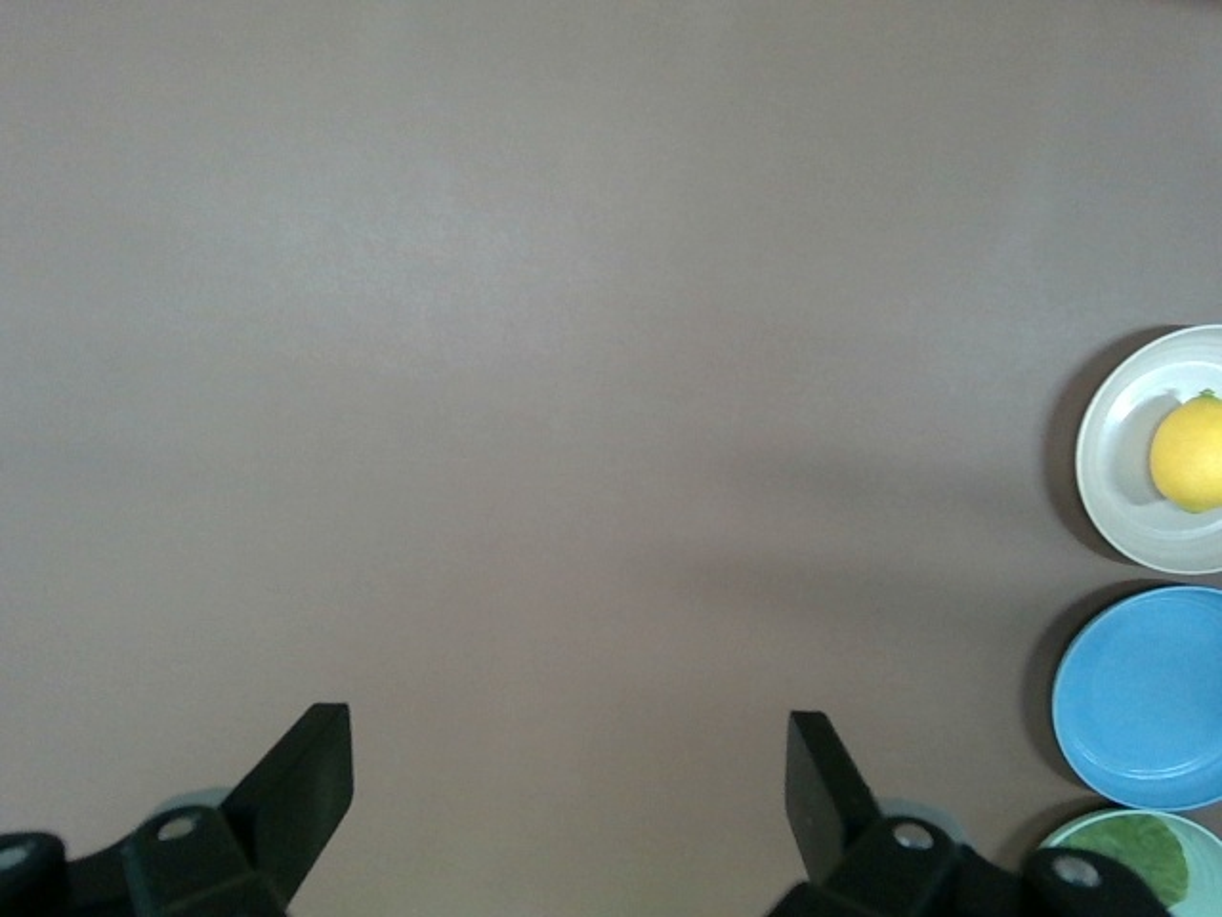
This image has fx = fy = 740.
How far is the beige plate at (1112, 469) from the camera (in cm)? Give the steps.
Physical span ~ 18.0 cm
Edge pixels: (1148, 342), (1148, 568)
Span in pixels = 568 - 342 = 226 px
Distance from the camera = focal length * physical span / span in pixels = 740 * 18.0 / 226 = 58.9 cm
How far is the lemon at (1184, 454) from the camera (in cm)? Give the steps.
Physical span ~ 8.0 cm
Edge pixels: (1184, 404), (1184, 509)
Span in pixels = 509 - 404 = 105 px
Distance from the camera = focal length * physical span / span in pixels = 740 * 8.0 / 105 = 56.4 cm
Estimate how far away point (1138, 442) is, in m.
0.583
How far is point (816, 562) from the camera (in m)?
0.614
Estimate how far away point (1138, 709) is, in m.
0.617
